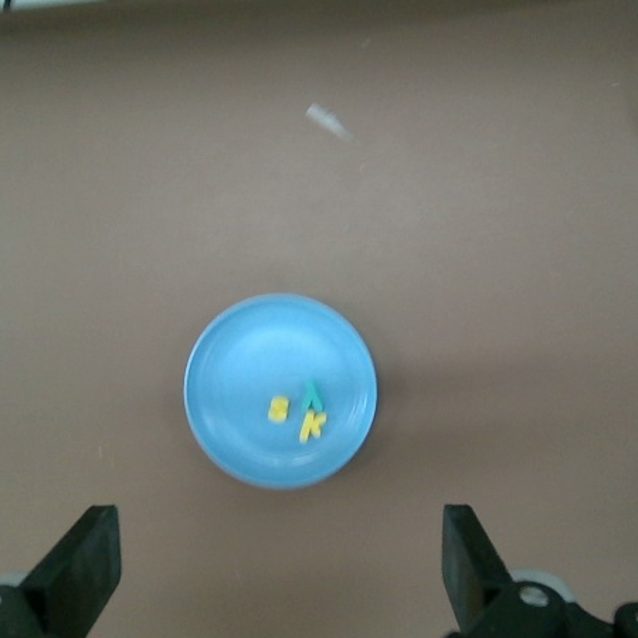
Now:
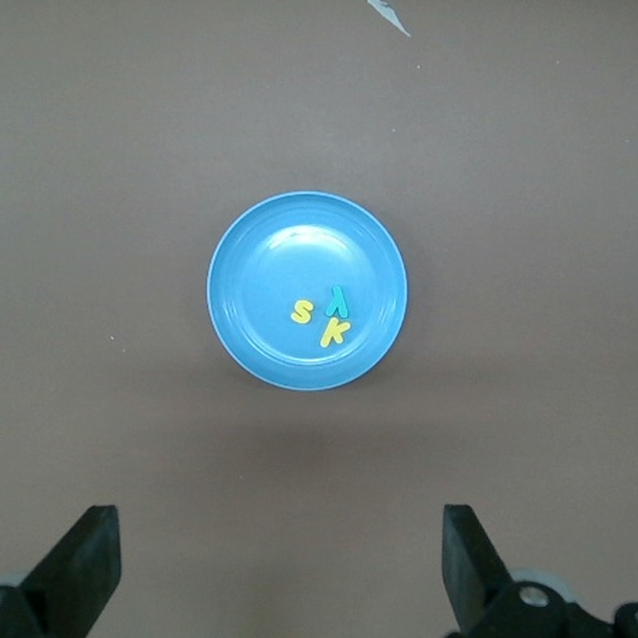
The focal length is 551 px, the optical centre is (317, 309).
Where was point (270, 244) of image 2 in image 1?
[241, 347]
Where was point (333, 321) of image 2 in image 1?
[310, 414]
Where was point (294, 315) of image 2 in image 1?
[271, 412]
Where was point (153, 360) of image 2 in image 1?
[141, 469]
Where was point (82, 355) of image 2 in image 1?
[73, 470]
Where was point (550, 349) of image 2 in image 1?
[525, 418]
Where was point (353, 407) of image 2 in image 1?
[339, 495]
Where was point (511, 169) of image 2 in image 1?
[463, 251]
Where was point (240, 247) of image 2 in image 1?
[212, 353]
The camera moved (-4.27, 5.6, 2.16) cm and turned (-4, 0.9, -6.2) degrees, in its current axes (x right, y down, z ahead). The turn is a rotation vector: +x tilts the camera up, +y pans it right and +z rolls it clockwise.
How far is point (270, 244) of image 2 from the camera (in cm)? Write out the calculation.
In image 1: (241, 347)
Lens distortion: small
With the camera's turn undone = (241, 347) rotated by (4, -0.9, 6.2) degrees = (231, 300)
Parallax in y = 300 − 244 = 56 px
Pixels from centre = 300 − 309 = -9 px
Depth = (focal length × move down − pixels from centre × move ahead) / parallax = (551 × 5.6 − (-9) × 2.16) / 56 = (3085.6 − (-19.44)) / 56 = 3105.04 / 56 = 55.4 cm
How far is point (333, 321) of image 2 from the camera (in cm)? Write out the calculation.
In image 1: (310, 414)
Lens distortion: small
With the camera's turn undone = (310, 414) rotated by (4, -0.9, 6.2) degrees = (292, 373)
Parallax in y = 373 − 321 = 52 px
Pixels from centre = 373 − 309 = 64 px
Depth = (focal length × move down − pixels from centre × move ahead) / parallax = (551 × 5.6 − 64 × 2.16) / 52 = (3085.6 − 138.24) / 52 = 2947.36 / 52 = 56.7 cm
